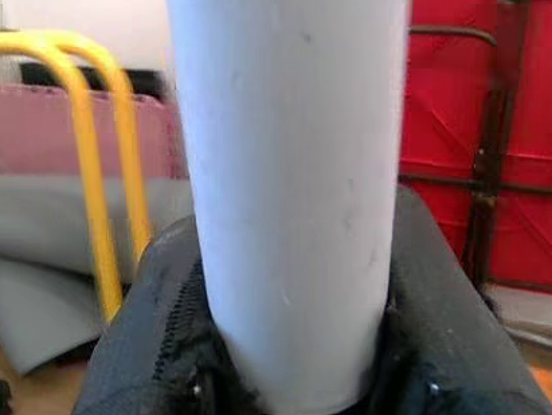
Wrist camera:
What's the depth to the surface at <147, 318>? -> About 6.4 cm
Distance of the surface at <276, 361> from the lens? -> About 6.2 cm
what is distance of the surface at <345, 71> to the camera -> About 5.3 cm
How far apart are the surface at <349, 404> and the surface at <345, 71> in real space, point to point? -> About 3.9 cm
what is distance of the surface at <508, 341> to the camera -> About 6.6 cm
